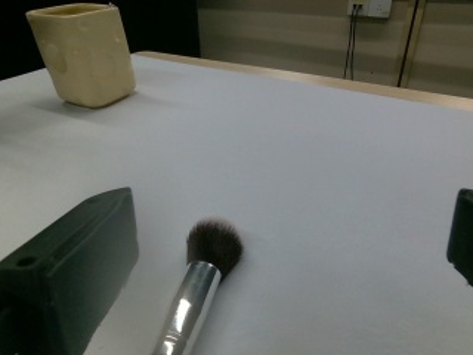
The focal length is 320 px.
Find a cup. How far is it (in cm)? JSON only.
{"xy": [86, 52], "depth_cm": 36.6}
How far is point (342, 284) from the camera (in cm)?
18.7
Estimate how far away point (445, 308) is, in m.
0.172
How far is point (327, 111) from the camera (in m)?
0.378
